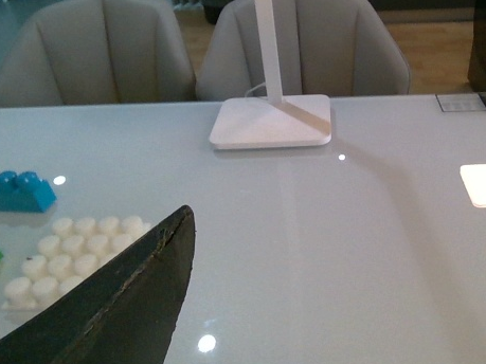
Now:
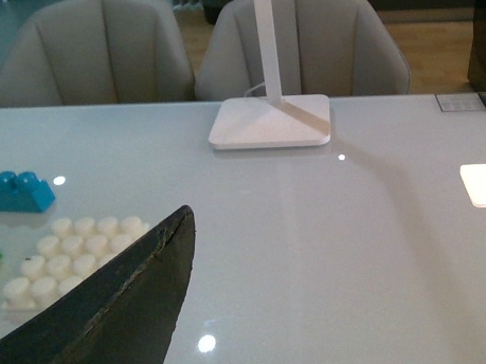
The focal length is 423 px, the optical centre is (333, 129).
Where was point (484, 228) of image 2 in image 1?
[484, 228]
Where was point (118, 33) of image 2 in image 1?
[118, 33]
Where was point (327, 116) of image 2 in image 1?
[328, 117]
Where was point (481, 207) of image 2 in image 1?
[481, 208]
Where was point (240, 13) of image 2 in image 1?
[241, 13]
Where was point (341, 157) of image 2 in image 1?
[341, 157]
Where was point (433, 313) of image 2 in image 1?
[434, 313]
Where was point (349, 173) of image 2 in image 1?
[350, 173]
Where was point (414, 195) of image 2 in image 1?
[415, 195]
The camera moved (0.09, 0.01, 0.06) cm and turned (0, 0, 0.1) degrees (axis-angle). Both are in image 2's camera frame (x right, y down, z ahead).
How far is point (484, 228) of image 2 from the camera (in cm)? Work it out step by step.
In image 1: (484, 228)
Lens distortion: small
Corrected for the turn = (484, 228) rotated by (0, 0, -0.1) degrees = (484, 228)
Shift in x = 484 - 484 = 0 px, too small to triangulate
Depth ≈ 58.7 cm
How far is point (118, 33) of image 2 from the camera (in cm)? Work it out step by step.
In image 1: (118, 33)
Lens distortion: small
Corrected for the turn = (118, 33) rotated by (0, 0, -0.1) degrees = (118, 33)
Shift in x = 118 - 118 = 0 px, too small to triangulate
Depth ≈ 103.8 cm
